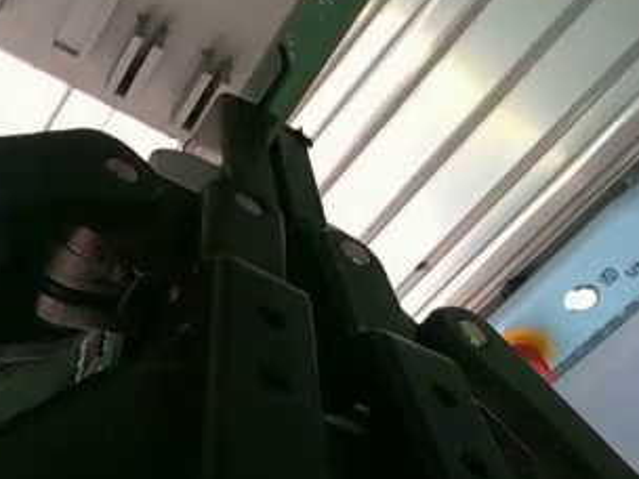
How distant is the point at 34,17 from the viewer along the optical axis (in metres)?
0.378

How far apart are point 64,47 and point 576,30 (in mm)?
245

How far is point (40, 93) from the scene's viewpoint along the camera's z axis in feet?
1.340

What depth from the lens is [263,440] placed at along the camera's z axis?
3.04 inches

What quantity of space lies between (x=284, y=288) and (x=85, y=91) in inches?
12.94

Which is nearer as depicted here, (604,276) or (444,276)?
(604,276)

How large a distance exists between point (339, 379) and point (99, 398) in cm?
3.9

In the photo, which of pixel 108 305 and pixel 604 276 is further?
pixel 604 276

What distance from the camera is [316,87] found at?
1.380 ft

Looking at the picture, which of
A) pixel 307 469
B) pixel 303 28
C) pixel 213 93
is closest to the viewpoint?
pixel 307 469

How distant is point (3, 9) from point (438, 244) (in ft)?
0.864

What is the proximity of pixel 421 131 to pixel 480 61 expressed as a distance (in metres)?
0.045

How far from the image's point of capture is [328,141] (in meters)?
0.437

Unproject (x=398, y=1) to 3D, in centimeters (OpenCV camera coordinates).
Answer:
(3.7, -11.3, 39.8)

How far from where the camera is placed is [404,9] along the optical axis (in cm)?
40.0

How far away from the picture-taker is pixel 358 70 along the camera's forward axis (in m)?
0.417

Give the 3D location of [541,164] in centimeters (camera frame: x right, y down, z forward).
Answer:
(11.4, -4.0, 45.4)

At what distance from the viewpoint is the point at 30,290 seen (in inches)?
4.22

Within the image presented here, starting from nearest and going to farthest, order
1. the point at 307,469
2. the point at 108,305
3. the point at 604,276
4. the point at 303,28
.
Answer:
1. the point at 307,469
2. the point at 108,305
3. the point at 303,28
4. the point at 604,276

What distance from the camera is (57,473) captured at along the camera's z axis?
70 mm

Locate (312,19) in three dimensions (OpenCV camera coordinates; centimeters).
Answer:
(-0.2, -4.5, 16.9)

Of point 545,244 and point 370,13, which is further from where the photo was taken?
point 545,244

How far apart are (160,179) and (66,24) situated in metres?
0.284
